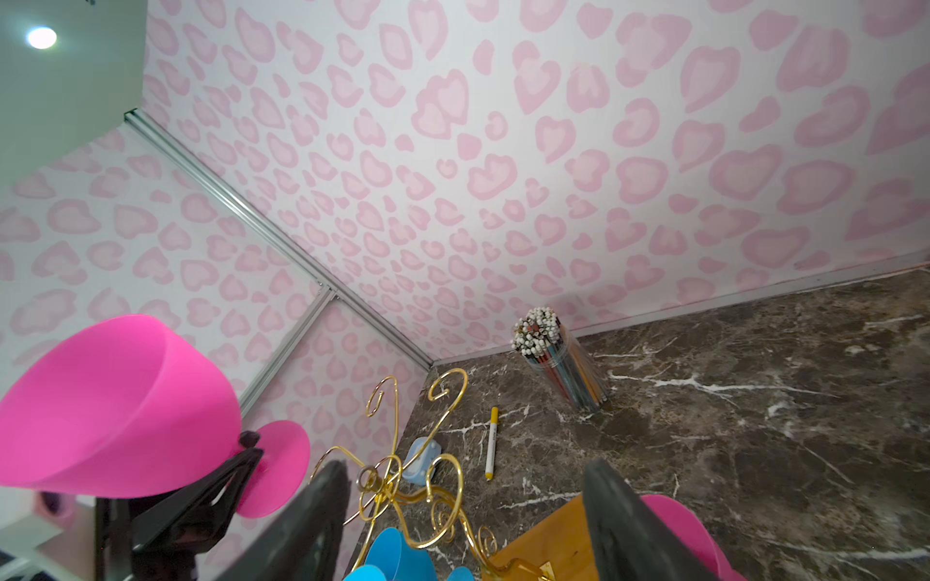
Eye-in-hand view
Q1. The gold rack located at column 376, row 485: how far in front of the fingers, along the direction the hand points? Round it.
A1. roughly 5 inches

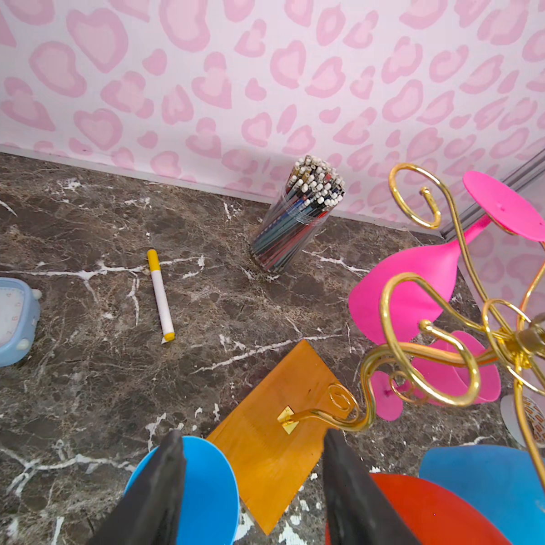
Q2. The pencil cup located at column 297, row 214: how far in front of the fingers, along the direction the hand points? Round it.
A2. roughly 15 inches

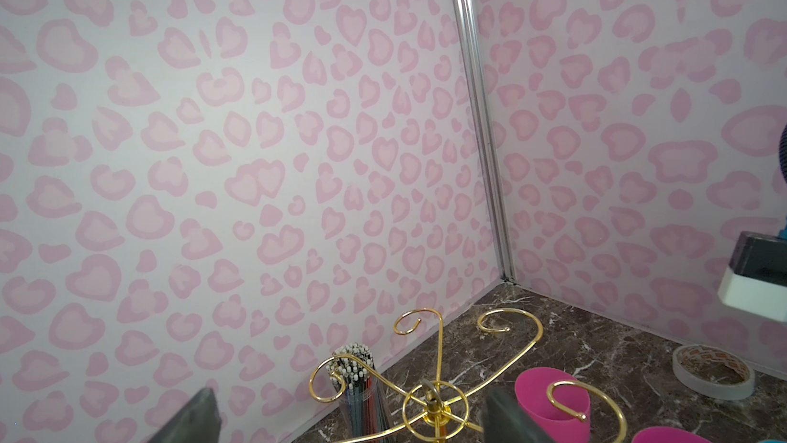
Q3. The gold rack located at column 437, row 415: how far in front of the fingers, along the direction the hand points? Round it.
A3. roughly 4 inches

